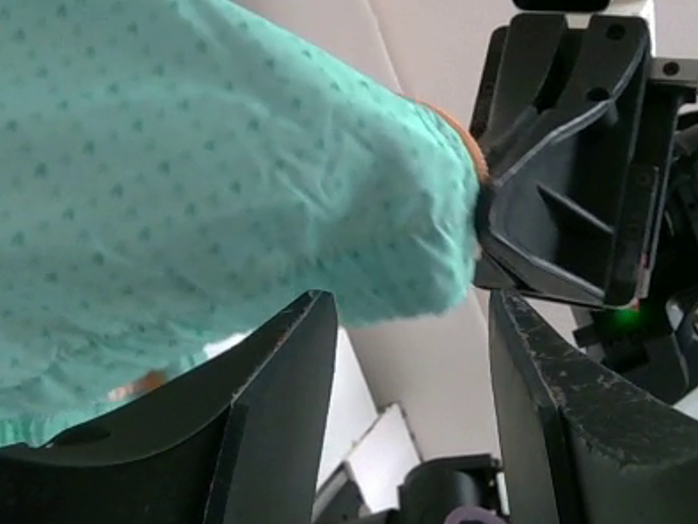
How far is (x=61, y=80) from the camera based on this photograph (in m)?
0.154

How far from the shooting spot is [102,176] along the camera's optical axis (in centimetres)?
15.0

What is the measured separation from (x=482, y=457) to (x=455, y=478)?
2.9cm

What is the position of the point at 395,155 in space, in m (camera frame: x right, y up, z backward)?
(0.011, 0.025, -0.160)

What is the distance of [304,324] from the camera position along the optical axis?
0.121 m

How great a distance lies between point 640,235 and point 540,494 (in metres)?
0.173

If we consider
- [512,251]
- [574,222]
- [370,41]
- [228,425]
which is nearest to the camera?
[228,425]

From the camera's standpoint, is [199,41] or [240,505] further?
[199,41]

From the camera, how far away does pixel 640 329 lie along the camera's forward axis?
0.319 meters

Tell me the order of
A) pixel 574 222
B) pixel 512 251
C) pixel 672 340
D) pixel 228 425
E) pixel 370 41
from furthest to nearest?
pixel 370 41 > pixel 672 340 > pixel 574 222 > pixel 512 251 > pixel 228 425

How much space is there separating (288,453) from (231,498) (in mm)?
26

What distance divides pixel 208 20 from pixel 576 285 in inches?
5.16

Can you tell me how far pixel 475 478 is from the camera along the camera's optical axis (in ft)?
1.609

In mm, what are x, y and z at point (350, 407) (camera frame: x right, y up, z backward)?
(4, -145, -709)

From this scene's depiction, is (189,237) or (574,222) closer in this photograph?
(189,237)

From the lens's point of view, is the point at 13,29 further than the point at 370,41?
No

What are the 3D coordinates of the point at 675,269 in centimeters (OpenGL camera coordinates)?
(15.5, -0.4, -31.5)

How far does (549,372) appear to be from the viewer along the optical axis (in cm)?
9.3

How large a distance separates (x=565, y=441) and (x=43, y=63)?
13.6cm

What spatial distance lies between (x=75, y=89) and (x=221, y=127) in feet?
0.104

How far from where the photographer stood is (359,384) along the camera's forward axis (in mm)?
754

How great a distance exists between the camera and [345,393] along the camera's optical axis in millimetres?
709

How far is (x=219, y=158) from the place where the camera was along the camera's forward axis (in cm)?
14.9
